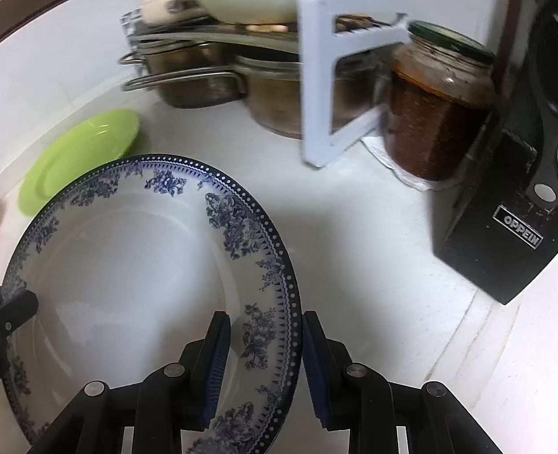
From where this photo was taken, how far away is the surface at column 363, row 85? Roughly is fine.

Approximately 24 centimetres

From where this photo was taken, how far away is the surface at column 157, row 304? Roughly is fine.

Approximately 14 centimetres

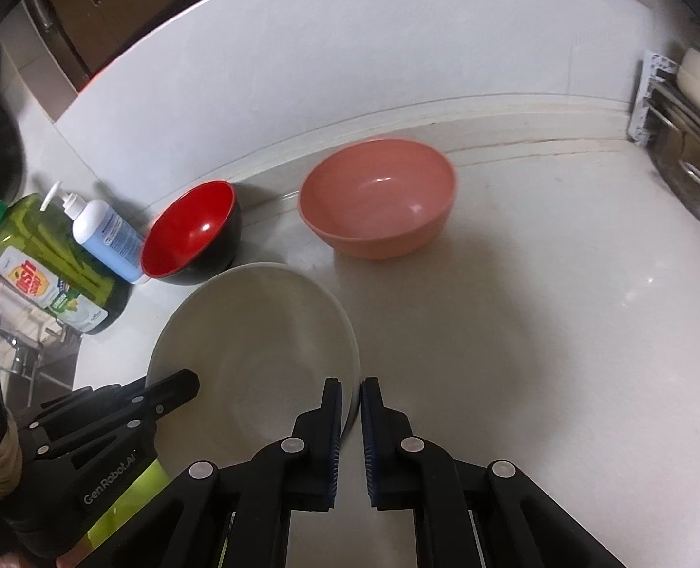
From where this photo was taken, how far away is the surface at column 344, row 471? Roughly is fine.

Approximately 17 centimetres

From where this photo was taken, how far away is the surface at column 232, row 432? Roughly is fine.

Approximately 15 centimetres

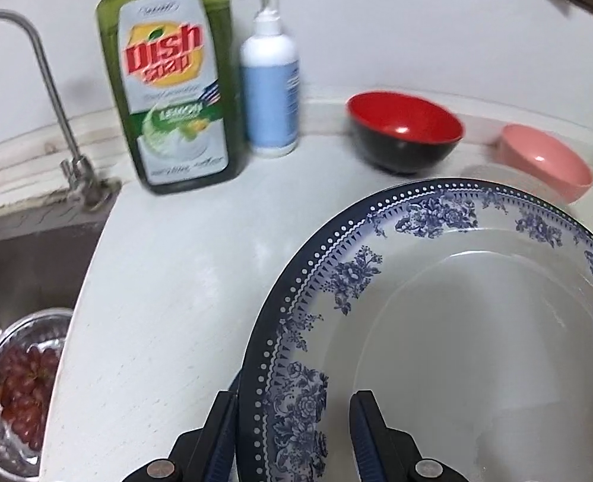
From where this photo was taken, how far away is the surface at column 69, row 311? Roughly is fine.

Approximately 42 centimetres

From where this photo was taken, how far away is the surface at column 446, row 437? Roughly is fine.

Approximately 11 centimetres

